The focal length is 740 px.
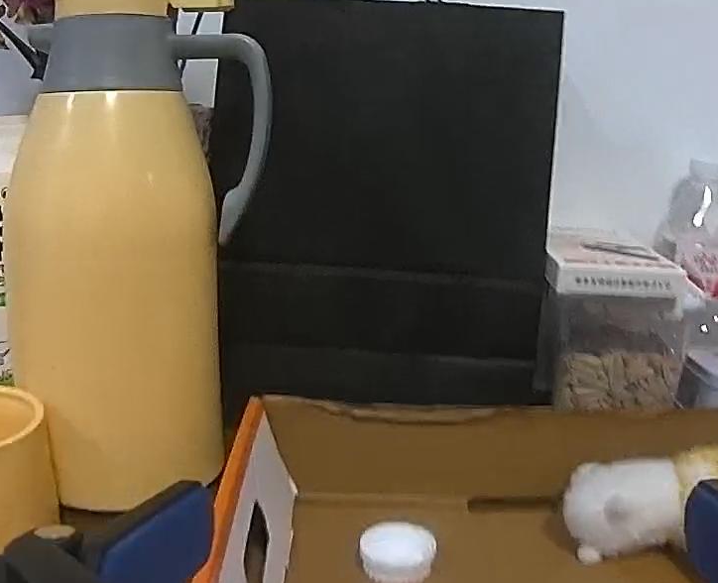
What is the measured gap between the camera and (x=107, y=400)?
15.98 inches

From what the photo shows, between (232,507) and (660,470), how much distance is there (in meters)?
0.240

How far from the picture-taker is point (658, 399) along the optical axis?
1.745 feet

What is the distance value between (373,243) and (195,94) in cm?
21.5

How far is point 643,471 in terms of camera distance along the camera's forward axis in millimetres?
388

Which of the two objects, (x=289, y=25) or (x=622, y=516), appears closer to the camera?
(x=622, y=516)

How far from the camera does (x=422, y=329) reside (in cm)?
54.4

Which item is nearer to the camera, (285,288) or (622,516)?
(622,516)

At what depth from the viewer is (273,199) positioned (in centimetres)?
53.7

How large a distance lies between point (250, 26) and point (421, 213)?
18.8 centimetres

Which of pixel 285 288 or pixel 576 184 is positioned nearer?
pixel 285 288

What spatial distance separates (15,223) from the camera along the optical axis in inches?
15.56

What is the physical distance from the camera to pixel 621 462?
436mm

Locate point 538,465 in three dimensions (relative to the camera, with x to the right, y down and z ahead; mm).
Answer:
(109, 107, 438)

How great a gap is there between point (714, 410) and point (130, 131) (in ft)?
1.292

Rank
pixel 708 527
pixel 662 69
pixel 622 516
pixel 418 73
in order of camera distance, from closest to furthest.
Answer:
pixel 708 527 < pixel 622 516 < pixel 418 73 < pixel 662 69

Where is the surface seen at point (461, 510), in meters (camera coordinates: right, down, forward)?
(0.062, 0.135, 0.441)

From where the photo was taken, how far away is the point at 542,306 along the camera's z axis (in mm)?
552

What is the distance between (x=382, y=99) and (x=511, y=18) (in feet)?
0.357

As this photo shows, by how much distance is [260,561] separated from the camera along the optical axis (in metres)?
0.332

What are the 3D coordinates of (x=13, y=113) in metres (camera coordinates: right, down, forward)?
(-0.327, -0.165, 0.628)

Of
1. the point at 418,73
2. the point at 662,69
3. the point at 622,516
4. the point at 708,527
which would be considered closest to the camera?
the point at 708,527

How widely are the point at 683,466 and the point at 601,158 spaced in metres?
0.324
